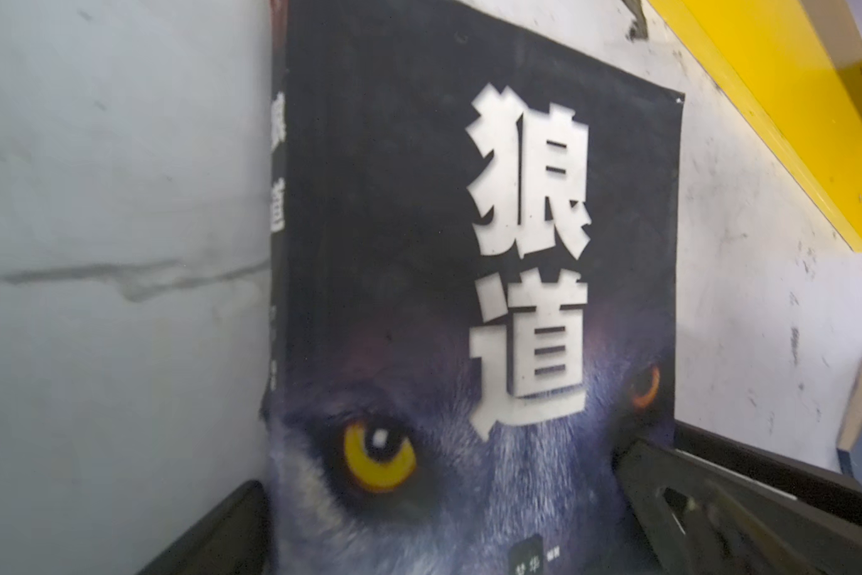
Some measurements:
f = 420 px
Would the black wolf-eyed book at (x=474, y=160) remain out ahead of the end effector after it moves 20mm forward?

yep

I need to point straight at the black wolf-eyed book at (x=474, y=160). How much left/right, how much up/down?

left 2mm, up 61mm

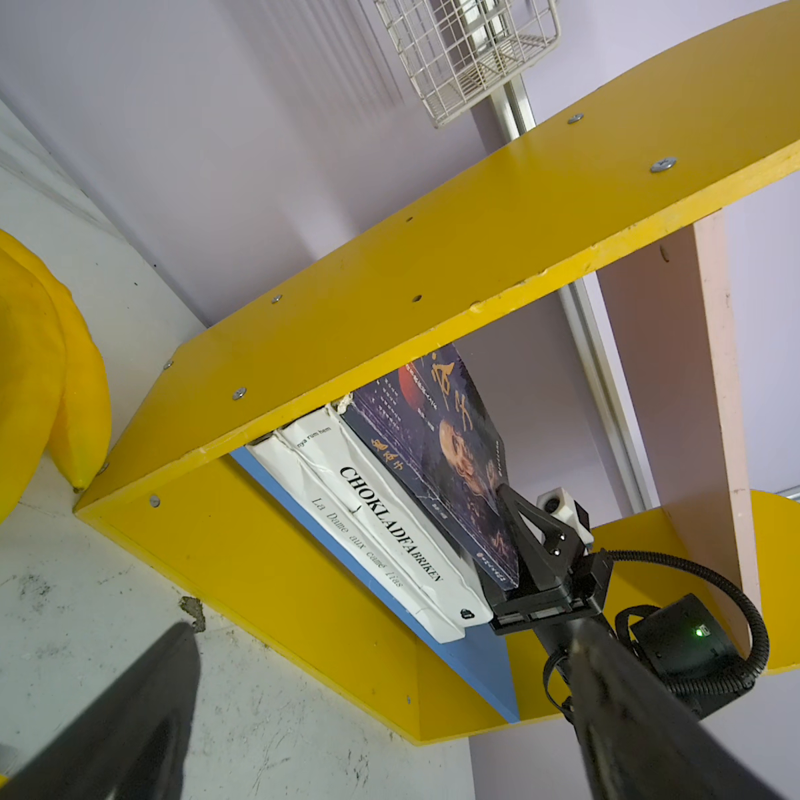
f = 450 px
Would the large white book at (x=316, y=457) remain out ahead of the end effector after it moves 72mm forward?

yep

